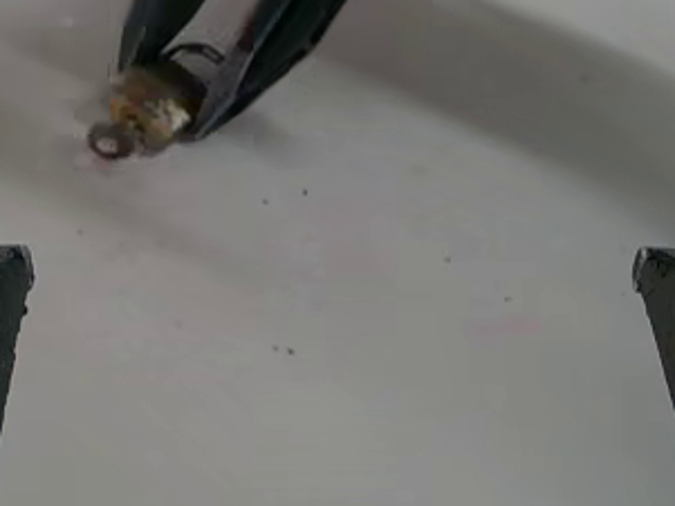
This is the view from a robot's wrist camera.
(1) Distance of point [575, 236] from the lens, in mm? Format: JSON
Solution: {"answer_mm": 262}
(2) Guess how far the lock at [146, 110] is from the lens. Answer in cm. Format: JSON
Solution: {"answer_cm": 22.8}
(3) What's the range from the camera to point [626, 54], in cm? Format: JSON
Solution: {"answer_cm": 32.6}
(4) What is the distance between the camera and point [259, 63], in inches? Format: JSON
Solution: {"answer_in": 9.1}
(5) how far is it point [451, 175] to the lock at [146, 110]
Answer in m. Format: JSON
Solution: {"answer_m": 0.090}
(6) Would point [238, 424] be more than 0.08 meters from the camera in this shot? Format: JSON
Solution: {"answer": true}
